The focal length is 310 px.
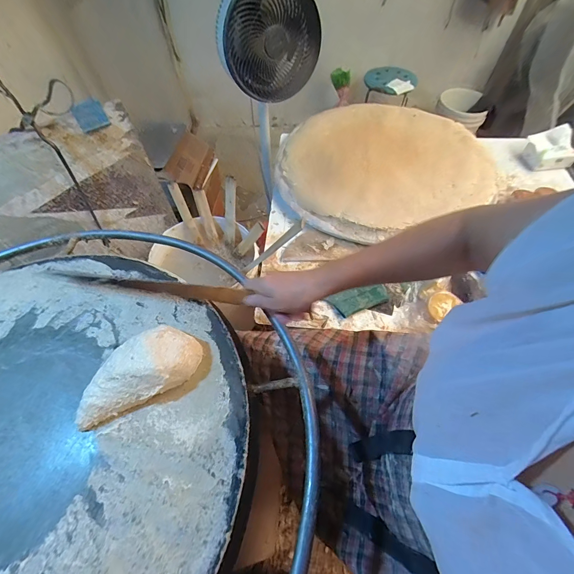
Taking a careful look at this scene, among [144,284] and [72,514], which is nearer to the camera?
[72,514]

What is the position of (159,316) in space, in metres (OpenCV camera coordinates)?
(-0.211, 0.049, 0.506)

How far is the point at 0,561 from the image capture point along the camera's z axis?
34.1 centimetres

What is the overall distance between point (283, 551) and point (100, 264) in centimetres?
106.9

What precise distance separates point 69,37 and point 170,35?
3.043 feet

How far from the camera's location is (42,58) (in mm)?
1029

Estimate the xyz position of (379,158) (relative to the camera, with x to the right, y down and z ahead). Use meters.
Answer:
(0.282, -0.389, 0.927)

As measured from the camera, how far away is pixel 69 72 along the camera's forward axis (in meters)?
1.152

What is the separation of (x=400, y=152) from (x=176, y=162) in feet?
2.880

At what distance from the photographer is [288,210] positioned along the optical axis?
89.6 cm

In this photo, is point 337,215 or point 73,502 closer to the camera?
point 73,502

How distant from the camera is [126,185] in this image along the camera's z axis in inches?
34.06

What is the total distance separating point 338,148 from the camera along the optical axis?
96.2 centimetres

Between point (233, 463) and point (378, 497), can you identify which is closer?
point (233, 463)

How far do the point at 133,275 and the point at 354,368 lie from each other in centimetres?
43.2

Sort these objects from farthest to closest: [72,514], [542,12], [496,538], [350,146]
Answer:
[542,12] > [350,146] > [72,514] > [496,538]

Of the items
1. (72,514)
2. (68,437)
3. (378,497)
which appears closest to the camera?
(72,514)

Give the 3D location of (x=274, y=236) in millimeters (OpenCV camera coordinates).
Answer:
(-36, -143, 869)

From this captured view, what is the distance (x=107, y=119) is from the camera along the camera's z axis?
0.749m

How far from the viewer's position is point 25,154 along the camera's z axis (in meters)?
0.689

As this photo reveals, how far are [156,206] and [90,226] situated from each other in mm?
190

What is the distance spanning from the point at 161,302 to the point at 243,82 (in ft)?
2.366

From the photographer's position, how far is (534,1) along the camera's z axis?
4.374ft
